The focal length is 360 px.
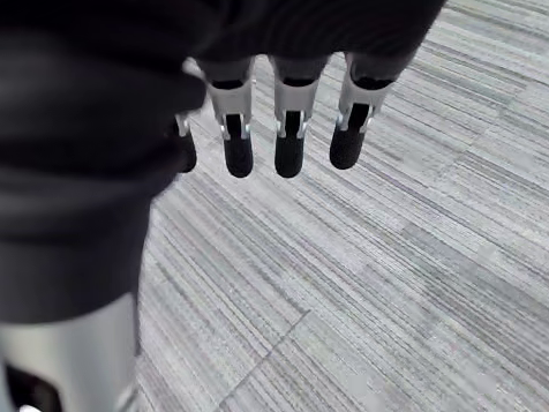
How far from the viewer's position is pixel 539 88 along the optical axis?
0.64 meters

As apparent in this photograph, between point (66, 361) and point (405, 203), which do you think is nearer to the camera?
point (66, 361)

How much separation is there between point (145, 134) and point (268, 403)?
1.664 feet

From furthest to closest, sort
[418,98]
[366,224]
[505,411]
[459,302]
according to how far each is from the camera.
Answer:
1. [418,98]
2. [366,224]
3. [459,302]
4. [505,411]

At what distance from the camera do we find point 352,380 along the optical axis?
46.2 cm

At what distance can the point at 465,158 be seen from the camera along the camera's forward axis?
0.60 m

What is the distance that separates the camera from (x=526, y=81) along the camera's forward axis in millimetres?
653

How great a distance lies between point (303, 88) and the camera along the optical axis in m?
0.15

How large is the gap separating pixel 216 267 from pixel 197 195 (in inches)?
6.86

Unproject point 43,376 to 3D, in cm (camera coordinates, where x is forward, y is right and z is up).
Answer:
(6.9, -4.5, -3.3)

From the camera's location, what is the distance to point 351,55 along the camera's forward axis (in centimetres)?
11.9

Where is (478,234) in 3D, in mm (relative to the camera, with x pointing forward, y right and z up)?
(521, 298, -43)

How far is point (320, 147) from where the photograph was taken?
27.54 inches

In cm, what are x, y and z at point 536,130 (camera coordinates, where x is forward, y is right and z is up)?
(59.2, 42.4, 12.0)

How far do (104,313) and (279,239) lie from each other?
0.55m

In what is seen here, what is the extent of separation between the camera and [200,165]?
77.8 cm

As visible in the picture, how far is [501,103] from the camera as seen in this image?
2.106ft

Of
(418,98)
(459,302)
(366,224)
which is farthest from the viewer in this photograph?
(418,98)

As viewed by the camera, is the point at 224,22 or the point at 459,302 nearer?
the point at 224,22

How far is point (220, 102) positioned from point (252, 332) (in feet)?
1.48

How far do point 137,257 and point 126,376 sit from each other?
0.03 metres

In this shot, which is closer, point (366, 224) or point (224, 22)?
point (224, 22)

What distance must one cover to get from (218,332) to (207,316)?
0.04 metres
